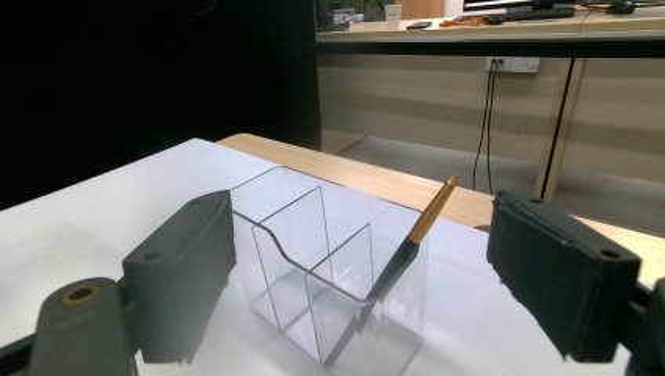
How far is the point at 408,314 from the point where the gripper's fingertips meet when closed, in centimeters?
10.7

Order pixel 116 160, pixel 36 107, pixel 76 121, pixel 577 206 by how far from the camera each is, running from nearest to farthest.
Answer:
pixel 36 107 → pixel 76 121 → pixel 116 160 → pixel 577 206

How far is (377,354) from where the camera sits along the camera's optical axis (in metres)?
0.176

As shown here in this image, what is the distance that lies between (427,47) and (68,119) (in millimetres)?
1213

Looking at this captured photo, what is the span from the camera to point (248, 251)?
21.8 cm

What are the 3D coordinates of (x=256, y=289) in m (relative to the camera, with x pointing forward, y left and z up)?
(0.240, 0.053, -0.072)

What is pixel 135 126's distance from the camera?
52.85 inches

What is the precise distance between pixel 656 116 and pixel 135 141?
5.934ft

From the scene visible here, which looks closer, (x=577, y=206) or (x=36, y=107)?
(x=36, y=107)

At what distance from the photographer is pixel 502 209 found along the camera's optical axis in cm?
8.9

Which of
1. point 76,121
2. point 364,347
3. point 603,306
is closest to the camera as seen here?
point 603,306

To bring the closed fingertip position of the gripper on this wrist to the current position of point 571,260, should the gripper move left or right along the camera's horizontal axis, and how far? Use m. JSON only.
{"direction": "right", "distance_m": 0.039}

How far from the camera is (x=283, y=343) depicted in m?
0.238

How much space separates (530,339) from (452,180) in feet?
0.469

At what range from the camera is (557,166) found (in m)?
1.267

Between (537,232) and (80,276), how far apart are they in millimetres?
384

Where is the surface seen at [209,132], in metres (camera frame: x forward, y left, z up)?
(1.597, 0.575, 0.256)

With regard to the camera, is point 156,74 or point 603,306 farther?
point 156,74

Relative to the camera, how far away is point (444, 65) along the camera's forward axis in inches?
53.30

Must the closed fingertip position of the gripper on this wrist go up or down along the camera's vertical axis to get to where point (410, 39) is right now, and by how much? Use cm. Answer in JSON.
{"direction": "up", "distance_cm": 46.1}

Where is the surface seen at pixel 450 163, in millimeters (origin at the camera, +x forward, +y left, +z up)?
(1671, -584, 113)

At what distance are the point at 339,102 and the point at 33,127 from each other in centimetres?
124.4

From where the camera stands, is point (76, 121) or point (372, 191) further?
point (76, 121)

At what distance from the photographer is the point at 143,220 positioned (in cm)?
40.3

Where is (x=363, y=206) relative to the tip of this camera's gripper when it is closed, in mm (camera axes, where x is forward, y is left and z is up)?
(102, -11, -6)

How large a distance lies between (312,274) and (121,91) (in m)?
1.411

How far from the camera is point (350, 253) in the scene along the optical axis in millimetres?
206
